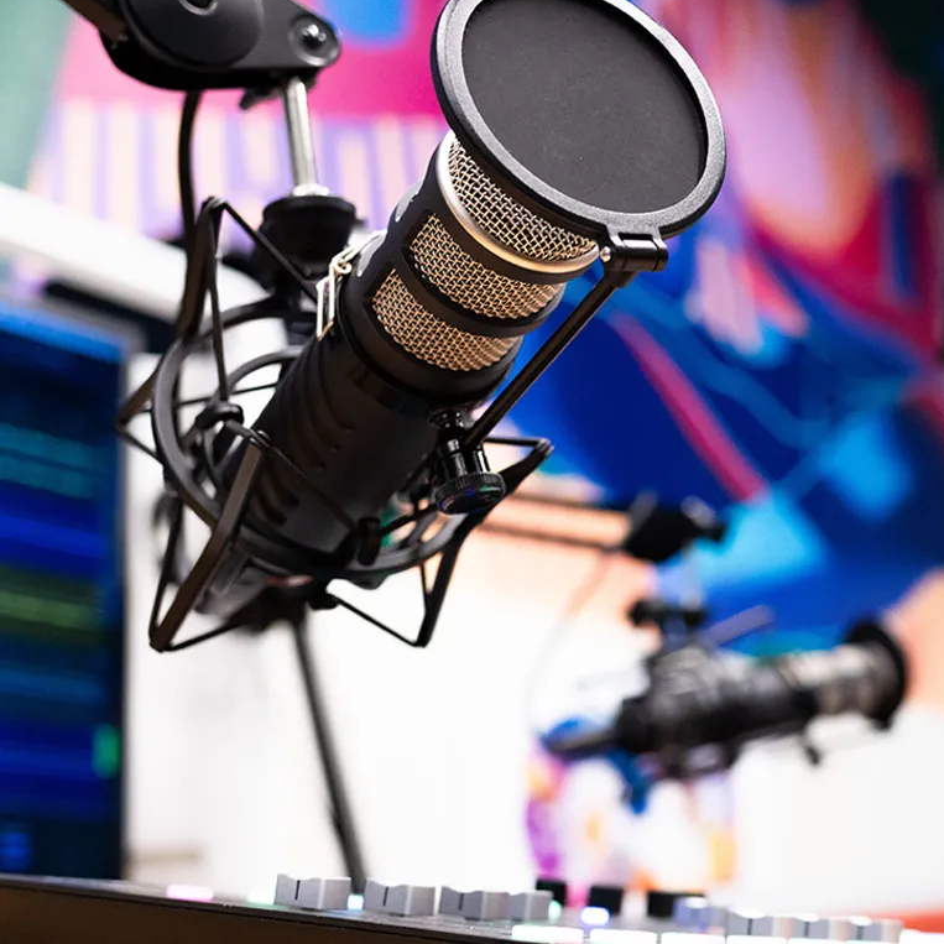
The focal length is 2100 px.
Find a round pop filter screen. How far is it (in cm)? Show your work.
Pixel: (578, 102)
Edge pixels: (449, 4), (708, 204)
Apparent size = √((708 - 449)² + (204 - 4)²) = 327 px
True size ≈ 12.1 cm
Distance from the camera = focal length × true size / apparent size = 2100 × 12.1 / 327 = 77.7 cm
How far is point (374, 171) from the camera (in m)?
1.52
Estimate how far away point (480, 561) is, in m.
1.54
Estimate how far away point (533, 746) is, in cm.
155.1
